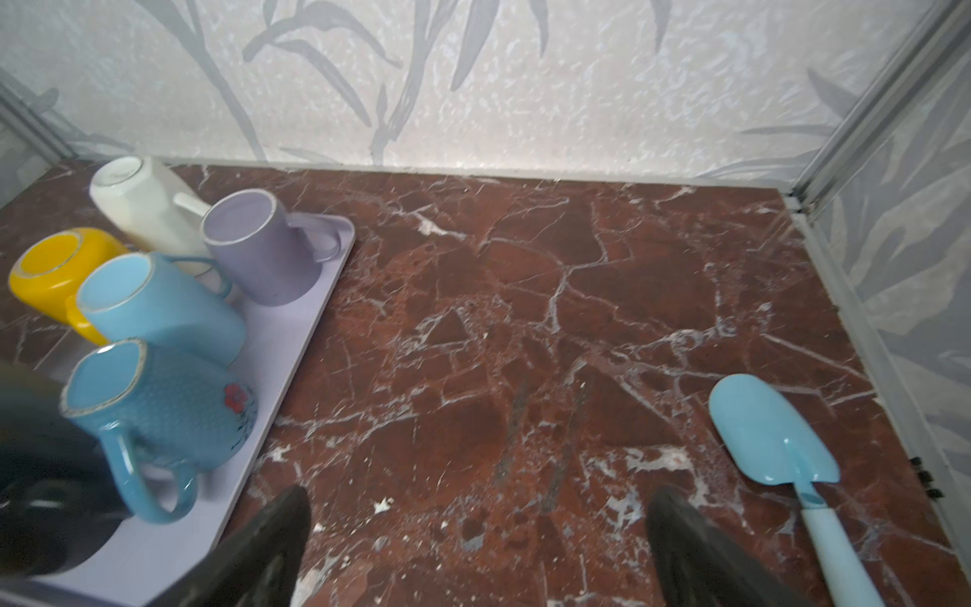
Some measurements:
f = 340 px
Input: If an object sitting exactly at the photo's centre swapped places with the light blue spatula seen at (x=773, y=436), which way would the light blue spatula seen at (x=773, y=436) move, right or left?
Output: left
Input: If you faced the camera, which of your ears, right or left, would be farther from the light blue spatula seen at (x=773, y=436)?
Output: right
